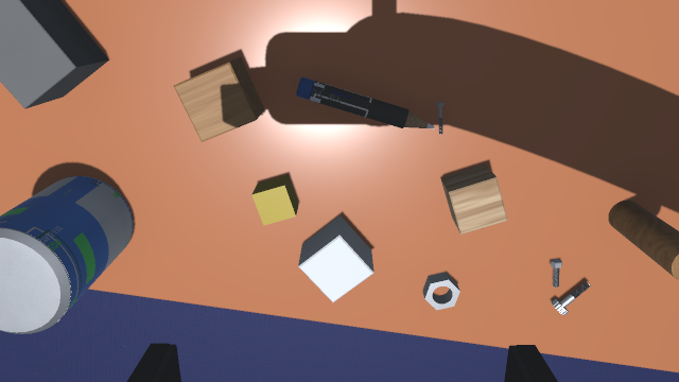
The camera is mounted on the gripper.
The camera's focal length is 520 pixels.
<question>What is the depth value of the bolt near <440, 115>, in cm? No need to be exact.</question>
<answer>39 cm</answer>
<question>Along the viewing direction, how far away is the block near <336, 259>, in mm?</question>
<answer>387 mm</answer>
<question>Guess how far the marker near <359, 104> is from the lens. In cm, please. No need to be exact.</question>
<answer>37 cm</answer>
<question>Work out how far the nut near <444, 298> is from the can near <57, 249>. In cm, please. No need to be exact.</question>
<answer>29 cm</answer>
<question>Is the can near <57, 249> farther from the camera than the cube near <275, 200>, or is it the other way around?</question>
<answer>The cube</answer>
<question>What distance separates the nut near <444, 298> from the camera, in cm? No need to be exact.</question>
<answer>44 cm</answer>
